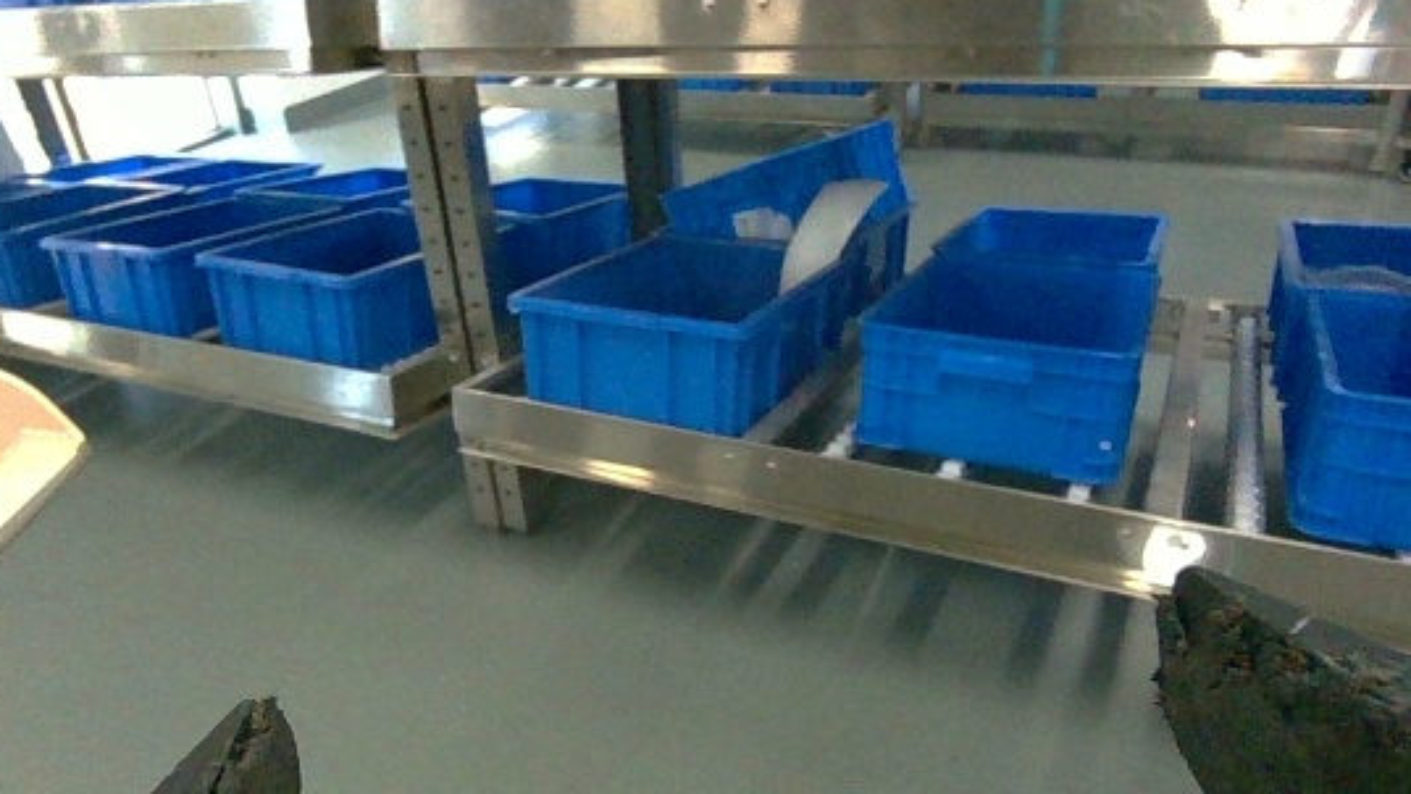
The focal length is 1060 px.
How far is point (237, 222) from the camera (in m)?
2.340
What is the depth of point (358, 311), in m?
1.676
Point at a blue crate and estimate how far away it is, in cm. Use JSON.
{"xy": [999, 364], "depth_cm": 124.7}
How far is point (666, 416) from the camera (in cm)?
142.0
